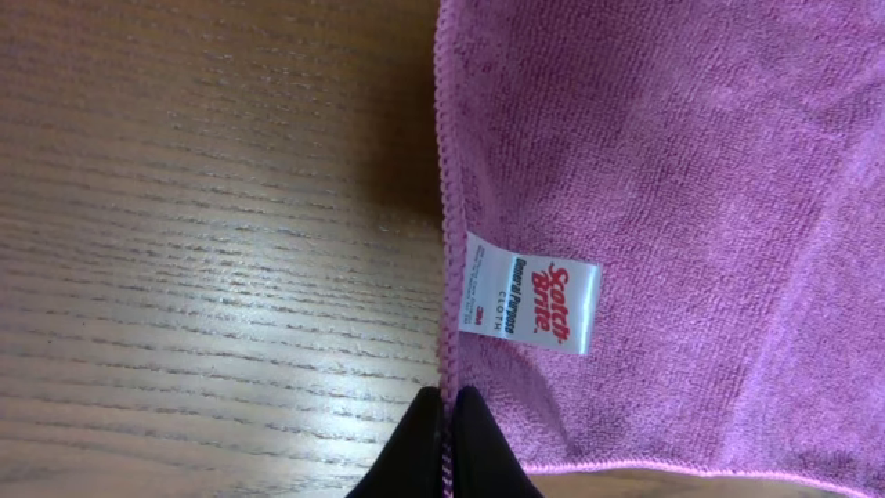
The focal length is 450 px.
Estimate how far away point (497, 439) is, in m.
0.070
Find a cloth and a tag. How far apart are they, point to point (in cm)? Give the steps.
Cloth: pixel (661, 126), depth ≈ 13.2 cm
Tag: pixel (530, 296), depth ≈ 13.6 cm
Difference in the image plane ≈ 6.3 cm
Depth difference = 13.6 - 13.2 = 0.4 cm
Total distance = sqrt(difference in the image plane^2 + depth difference^2) = sqrt(6.3^2 + 0.4^2) = 6.3 cm
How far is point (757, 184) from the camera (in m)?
0.139
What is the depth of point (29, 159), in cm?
11.6
